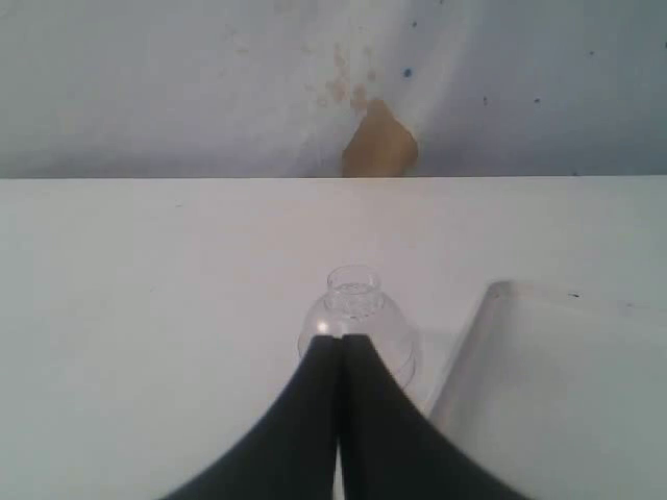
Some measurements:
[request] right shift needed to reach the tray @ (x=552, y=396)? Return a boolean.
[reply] True
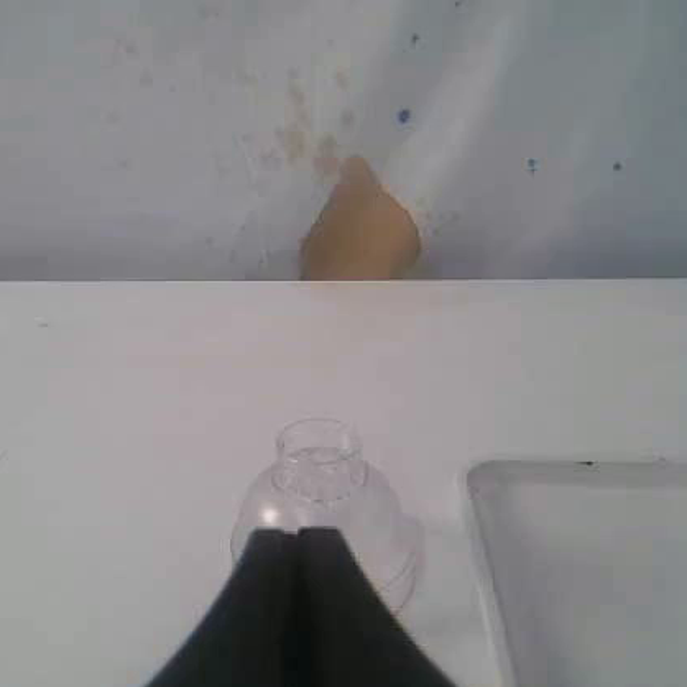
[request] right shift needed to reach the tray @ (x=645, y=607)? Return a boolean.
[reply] True
